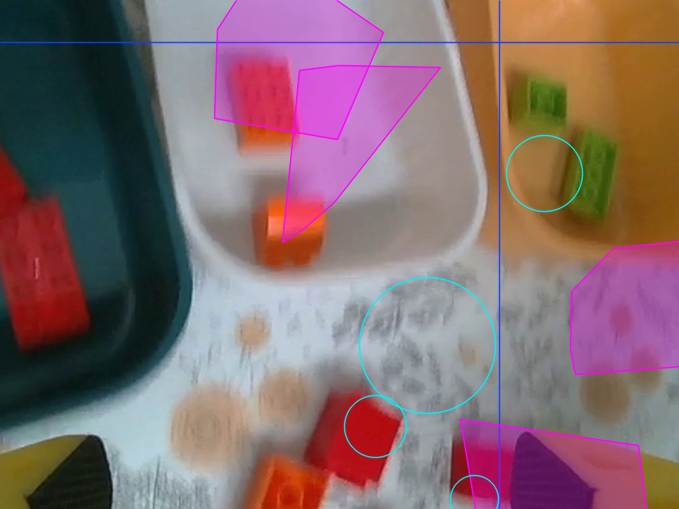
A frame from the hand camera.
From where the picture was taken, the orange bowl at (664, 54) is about 41.5cm away.
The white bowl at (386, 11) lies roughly 33.4cm from the fingertips.
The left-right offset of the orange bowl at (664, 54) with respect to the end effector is 25.2cm right.
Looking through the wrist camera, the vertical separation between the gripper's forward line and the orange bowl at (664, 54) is 0.8cm up.
